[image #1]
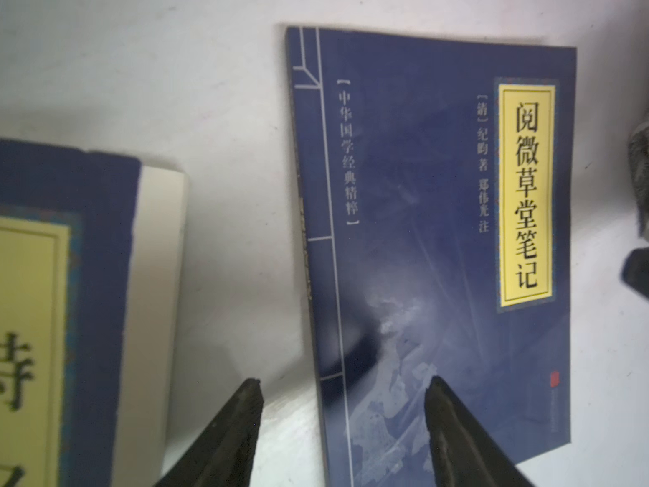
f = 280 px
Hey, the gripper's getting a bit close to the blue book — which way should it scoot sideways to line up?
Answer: Right
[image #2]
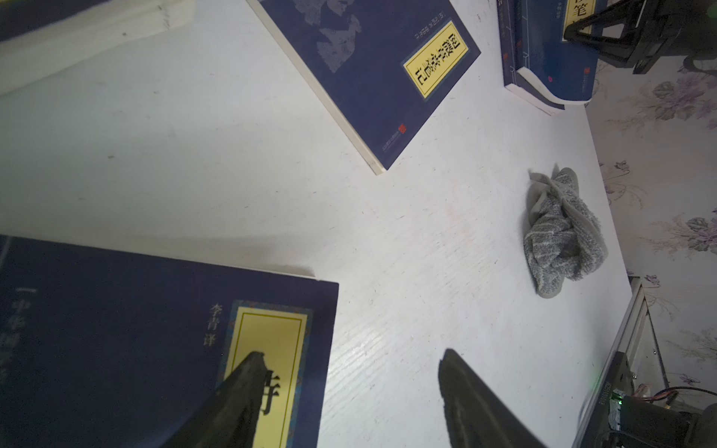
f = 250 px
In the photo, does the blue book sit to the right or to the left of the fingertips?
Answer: Right
